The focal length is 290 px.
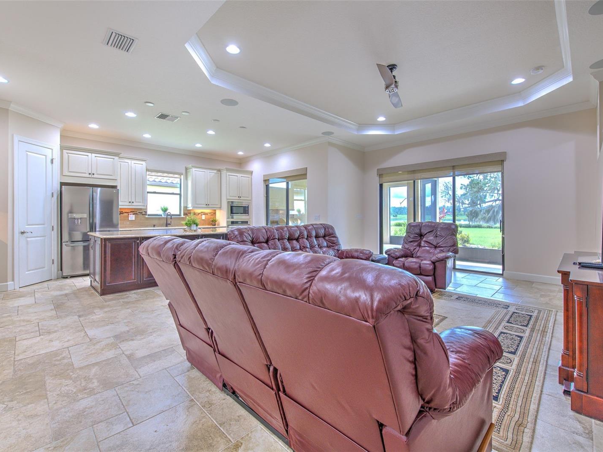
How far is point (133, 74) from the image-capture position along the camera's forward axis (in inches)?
137

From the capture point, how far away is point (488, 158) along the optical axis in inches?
205

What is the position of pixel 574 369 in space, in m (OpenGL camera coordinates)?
(1.76, -0.92, -1.82)

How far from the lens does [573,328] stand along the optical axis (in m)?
1.85

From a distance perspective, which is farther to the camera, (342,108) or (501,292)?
(342,108)

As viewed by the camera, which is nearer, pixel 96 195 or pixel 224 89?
pixel 224 89

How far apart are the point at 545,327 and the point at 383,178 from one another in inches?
176

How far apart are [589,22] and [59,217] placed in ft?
25.3

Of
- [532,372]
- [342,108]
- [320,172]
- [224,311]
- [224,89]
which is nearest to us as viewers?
[224,311]

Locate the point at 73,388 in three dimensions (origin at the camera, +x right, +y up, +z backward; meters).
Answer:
(-1.54, -1.10, -1.95)

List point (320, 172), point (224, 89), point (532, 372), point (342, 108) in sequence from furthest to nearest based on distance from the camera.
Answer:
point (320, 172), point (342, 108), point (224, 89), point (532, 372)

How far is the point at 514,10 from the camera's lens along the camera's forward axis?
2561mm

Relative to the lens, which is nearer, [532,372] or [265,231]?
[532,372]

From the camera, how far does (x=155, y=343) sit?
104 inches

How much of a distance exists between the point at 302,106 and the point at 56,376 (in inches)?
178

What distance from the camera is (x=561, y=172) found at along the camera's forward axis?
4520 mm

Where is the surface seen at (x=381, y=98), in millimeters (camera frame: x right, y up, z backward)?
(1264, 2019, -4495)

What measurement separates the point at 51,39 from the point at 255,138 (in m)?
3.90

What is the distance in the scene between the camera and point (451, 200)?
232 inches

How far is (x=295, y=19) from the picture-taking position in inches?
106

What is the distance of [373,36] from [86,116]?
16.0 ft

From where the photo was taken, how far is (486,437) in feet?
4.47

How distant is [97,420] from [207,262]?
4.11ft
